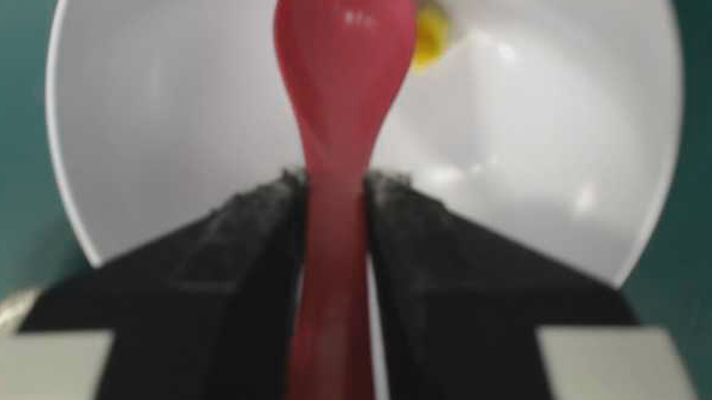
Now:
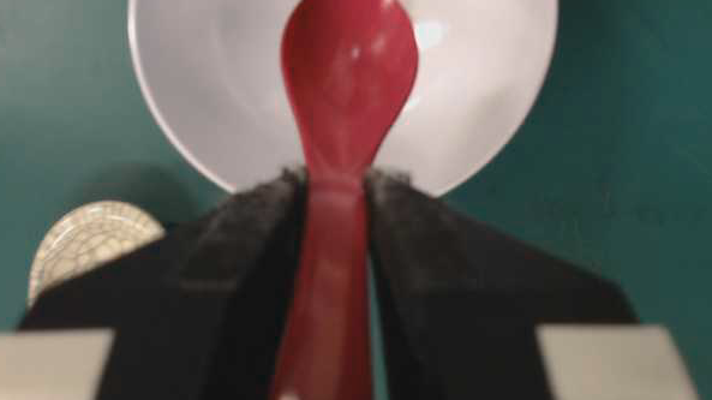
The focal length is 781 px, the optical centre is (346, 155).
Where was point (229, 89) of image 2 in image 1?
[197, 168]
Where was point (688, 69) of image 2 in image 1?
out of view
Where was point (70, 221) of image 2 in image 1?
[6, 314]
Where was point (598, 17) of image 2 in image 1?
out of view
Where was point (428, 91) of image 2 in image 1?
[466, 176]
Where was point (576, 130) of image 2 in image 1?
[668, 220]
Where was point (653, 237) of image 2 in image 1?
out of view
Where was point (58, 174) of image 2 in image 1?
[1, 223]
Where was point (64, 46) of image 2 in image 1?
out of view
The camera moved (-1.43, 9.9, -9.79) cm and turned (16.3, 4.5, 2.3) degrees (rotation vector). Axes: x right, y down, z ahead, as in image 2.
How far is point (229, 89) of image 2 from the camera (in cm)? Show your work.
In image 1: (197, 168)
Lens distortion: small
With the camera's turn undone = (197, 168) rotated by (-16.3, -4.5, -2.3) degrees = (128, 408)
Parallax in y = 408 - 89 = 319 px
Pixels from centre = 408 - 155 = 253 px
Depth = (focal length × move down - pixels from centre × move ahead) / parallax = (781 × 9.9 - 253 × (-9.79)) / 319 = (7731.9 - (-2476.87)) / 319 = 10208.77 / 319 = 32.0 cm
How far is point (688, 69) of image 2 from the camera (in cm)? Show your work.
In image 1: out of view, so can't triangulate
Depth by eye ≈ 34.1 cm
